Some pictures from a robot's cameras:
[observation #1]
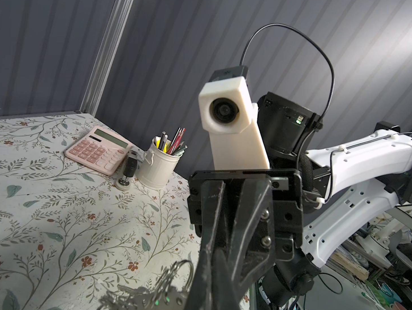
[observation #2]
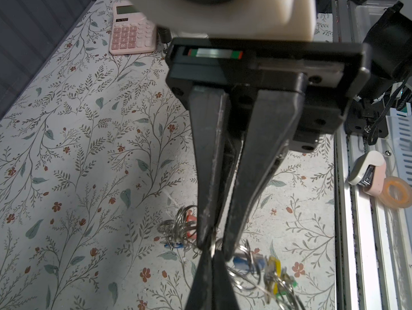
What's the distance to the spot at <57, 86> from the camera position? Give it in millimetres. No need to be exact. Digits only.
469
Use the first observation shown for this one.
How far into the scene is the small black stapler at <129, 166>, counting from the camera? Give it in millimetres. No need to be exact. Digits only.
483
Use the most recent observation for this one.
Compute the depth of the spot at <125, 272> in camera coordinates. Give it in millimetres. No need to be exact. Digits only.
299
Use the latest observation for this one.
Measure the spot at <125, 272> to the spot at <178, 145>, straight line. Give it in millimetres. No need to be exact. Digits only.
215
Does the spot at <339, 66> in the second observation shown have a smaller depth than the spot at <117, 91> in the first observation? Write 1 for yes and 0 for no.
1
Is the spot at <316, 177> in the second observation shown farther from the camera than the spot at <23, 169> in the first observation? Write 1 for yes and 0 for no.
0
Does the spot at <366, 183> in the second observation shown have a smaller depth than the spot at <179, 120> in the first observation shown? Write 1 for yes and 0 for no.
1
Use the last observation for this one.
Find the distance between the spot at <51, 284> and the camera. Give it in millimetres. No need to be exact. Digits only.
301
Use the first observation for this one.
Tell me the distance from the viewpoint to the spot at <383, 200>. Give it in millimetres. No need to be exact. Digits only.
343
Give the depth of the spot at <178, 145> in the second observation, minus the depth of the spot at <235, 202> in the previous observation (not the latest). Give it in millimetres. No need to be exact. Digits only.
218
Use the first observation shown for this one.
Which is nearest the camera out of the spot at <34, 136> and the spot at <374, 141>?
spot at <374, 141>
